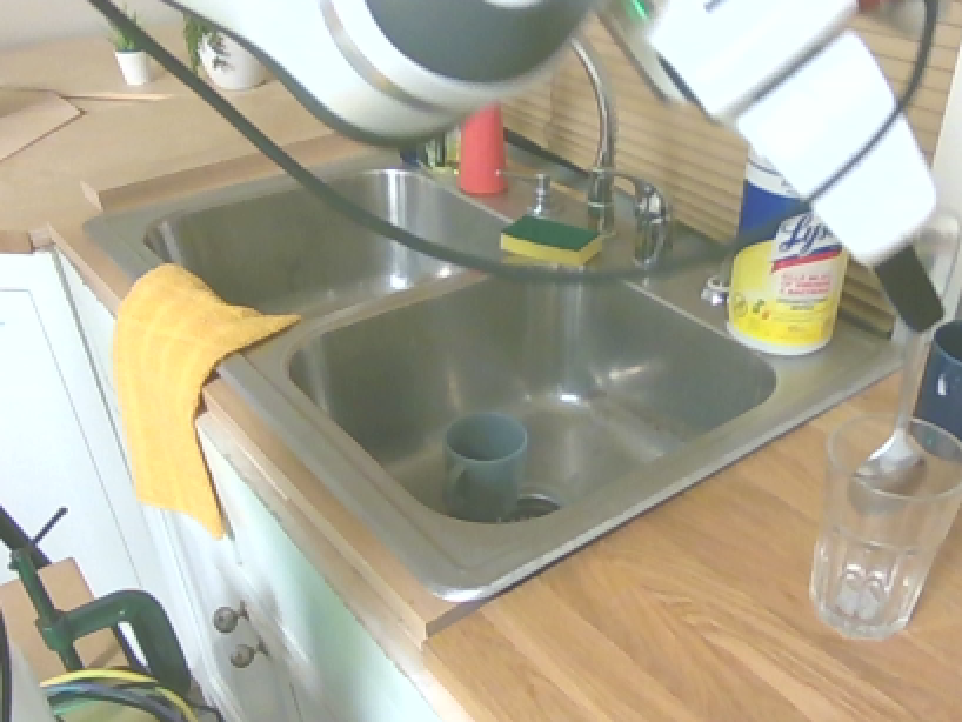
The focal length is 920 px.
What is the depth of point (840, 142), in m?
0.32
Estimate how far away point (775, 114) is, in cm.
32.5
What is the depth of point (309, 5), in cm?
34.8
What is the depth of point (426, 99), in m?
0.35
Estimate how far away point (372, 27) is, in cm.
31.5
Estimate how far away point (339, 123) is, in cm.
40.8
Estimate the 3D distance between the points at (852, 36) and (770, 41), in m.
0.03
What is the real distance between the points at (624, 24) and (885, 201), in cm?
12.9
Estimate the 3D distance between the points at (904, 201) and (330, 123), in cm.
24.5
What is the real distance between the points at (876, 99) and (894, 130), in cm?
1.3
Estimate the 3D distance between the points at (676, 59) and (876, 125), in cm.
7.5
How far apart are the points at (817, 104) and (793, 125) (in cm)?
1.0
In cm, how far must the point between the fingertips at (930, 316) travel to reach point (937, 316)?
0.8
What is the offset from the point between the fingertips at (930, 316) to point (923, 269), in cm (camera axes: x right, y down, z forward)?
-1.4, -1.9, -2.6
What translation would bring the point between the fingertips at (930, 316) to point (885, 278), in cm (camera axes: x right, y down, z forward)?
-3.1, -1.4, -2.5
